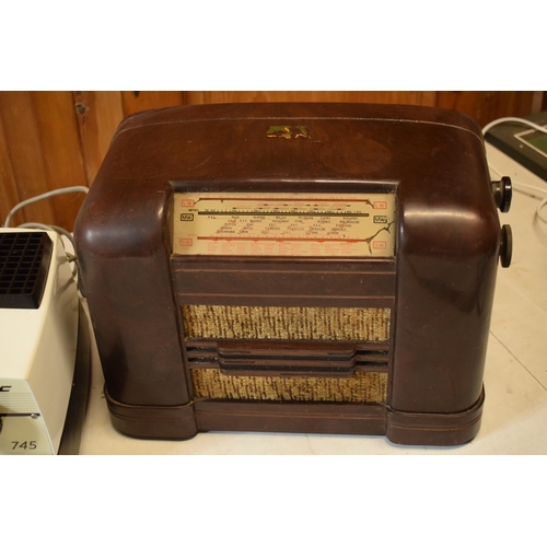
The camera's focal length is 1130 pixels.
The real-world width of the vintage bakelite radio seen at (295, 270) is close to 392 mm.
Based on the photo, the length of the radio base plinth seen at (295, 419) is estimated at 366 mm.
The longest side of the printed dial scale seen at (282, 223) is approximately 199 mm.
The segment joining the vintage bakelite radio seen at (295, 270) and the printed dial scale seen at (282, 223) has a length of 44 mm.
At full length, the radio speaker grille seen at (286, 323) measures close to 194 mm.
